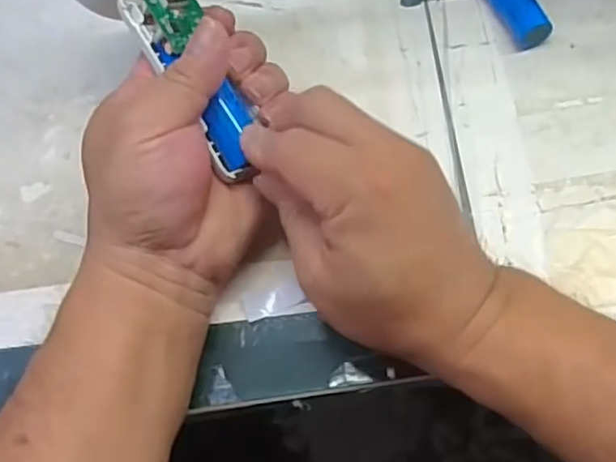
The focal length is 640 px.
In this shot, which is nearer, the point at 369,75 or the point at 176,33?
the point at 176,33

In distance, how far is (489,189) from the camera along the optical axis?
34.8 centimetres

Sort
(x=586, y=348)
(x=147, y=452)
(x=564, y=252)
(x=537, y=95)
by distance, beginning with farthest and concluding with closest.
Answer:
1. (x=537, y=95)
2. (x=564, y=252)
3. (x=147, y=452)
4. (x=586, y=348)

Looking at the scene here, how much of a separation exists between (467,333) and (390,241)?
2.04 inches

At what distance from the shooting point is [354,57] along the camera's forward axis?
1.287ft

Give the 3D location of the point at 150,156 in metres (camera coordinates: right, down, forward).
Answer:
(-0.066, -0.032, 0.284)

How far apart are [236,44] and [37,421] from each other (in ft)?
0.62

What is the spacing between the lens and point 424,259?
0.25 metres

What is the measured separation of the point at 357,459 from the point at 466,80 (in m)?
0.72

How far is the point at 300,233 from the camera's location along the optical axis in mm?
282

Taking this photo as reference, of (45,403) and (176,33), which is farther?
(176,33)

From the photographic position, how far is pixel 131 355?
0.29m

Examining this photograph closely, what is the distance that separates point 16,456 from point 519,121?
292 mm

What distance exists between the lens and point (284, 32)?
1.319 feet

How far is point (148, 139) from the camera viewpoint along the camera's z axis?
28.6cm

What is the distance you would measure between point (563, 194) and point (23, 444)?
0.909ft

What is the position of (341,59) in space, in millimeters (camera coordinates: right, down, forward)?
(21, -106, 393)

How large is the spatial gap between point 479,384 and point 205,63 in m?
0.19

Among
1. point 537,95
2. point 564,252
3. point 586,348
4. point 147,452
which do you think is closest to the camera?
point 586,348

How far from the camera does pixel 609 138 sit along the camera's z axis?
0.35 m

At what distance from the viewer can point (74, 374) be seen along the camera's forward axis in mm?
279

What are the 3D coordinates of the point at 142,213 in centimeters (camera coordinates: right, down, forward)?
(-6.9, -0.8, 28.3)

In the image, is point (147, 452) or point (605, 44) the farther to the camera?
point (605, 44)
